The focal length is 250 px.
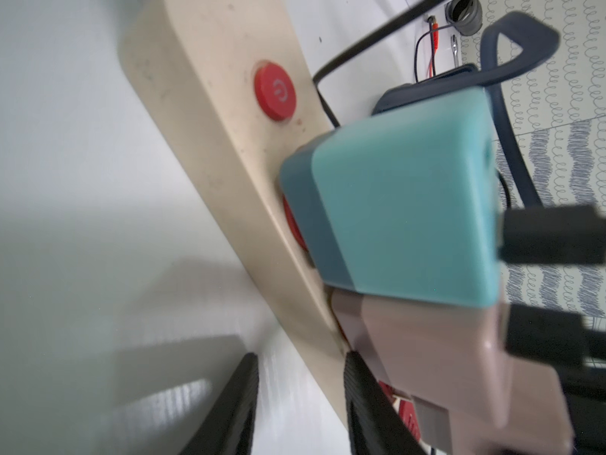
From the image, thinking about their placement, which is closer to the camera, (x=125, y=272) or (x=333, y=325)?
(x=125, y=272)

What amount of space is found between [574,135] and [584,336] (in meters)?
0.658

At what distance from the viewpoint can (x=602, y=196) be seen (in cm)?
47.5

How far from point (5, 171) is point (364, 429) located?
0.102 m

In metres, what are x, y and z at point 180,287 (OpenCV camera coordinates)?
(-0.038, 0.017, 0.079)

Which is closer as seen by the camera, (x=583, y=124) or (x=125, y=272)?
(x=125, y=272)

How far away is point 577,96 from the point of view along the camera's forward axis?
48.1cm

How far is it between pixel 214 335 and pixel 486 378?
0.079 meters

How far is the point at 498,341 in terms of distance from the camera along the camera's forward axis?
0.063m

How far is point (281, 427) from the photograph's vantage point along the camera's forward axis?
108mm

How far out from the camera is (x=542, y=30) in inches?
5.07

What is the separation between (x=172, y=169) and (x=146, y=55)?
2.8 centimetres

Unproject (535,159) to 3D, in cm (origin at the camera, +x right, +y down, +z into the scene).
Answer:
(48.3, -13.3, 52.9)

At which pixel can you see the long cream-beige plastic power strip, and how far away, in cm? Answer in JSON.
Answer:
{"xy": [199, 78], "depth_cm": 5.9}

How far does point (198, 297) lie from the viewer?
84mm

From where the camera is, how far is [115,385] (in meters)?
0.066

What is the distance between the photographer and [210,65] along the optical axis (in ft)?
0.198

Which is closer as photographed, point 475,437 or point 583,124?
point 475,437
